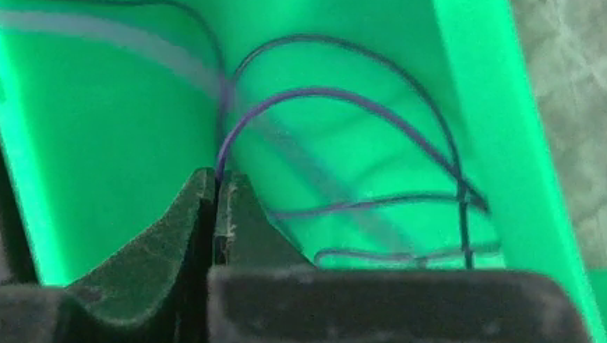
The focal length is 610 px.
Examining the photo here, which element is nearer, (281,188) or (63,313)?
(63,313)

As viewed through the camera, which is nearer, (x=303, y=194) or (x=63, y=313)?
(x=63, y=313)

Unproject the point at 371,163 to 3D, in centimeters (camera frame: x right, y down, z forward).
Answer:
(2.0, -0.3, 18.6)

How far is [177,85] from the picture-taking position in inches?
7.33

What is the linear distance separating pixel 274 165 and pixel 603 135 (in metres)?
0.095

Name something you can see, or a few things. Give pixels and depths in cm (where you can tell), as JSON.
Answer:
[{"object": "dark purple cable", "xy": [339, 94]}, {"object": "green bin", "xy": [316, 16], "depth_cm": 18.3}]

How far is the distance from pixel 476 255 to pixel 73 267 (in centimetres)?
10.9

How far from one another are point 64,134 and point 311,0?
0.275 ft

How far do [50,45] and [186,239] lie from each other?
78 millimetres

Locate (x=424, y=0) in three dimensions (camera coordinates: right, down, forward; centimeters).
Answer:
(3.3, -4.8, 16.8)

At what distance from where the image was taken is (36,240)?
5.56 inches

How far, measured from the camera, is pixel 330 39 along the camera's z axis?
7.09 inches

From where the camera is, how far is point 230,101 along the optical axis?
7.91 inches

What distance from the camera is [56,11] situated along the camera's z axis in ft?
0.487

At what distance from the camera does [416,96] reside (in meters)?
0.176

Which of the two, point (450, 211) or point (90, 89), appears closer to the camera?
point (90, 89)

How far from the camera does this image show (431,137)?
0.176 m

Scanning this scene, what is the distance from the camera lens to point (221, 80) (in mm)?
201
